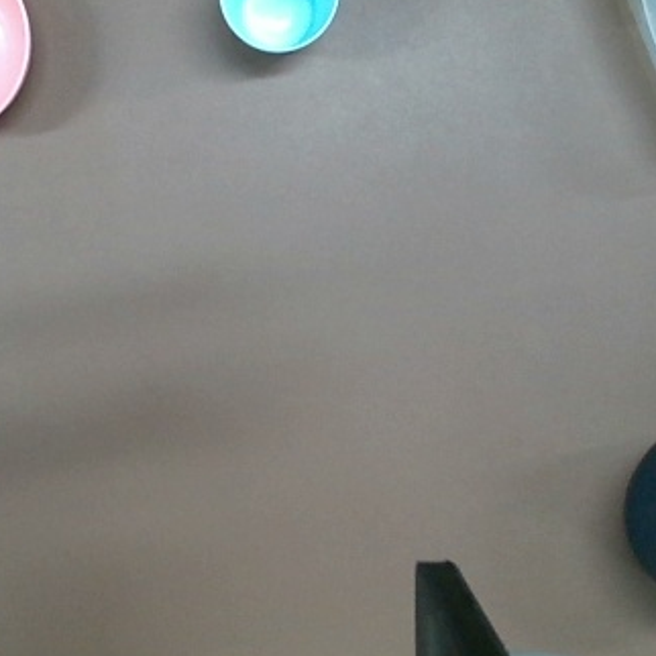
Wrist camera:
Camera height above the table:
60.5 centimeters
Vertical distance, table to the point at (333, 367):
0.0 centimeters
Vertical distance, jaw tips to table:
45.2 centimeters
